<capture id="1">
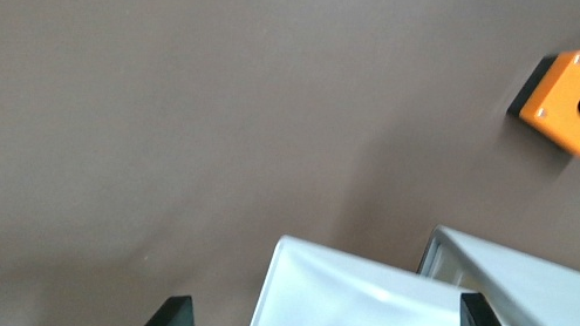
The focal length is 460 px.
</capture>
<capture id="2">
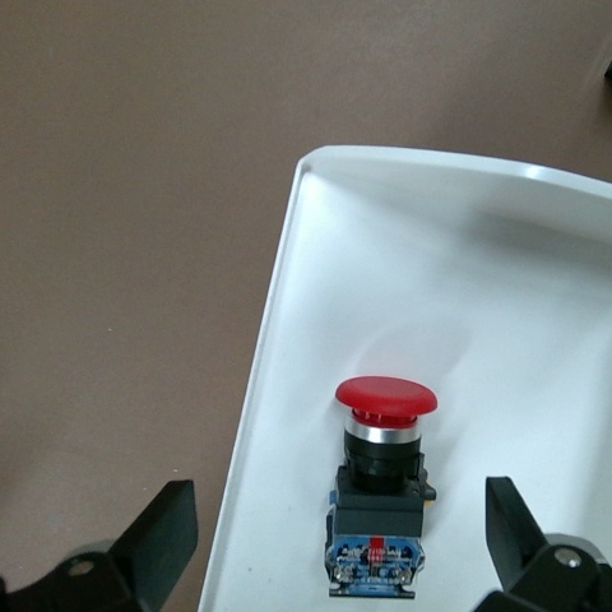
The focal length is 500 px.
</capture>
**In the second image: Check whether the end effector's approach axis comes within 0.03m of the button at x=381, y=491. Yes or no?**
yes

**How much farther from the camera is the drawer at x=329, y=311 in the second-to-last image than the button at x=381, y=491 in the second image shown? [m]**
0.136m

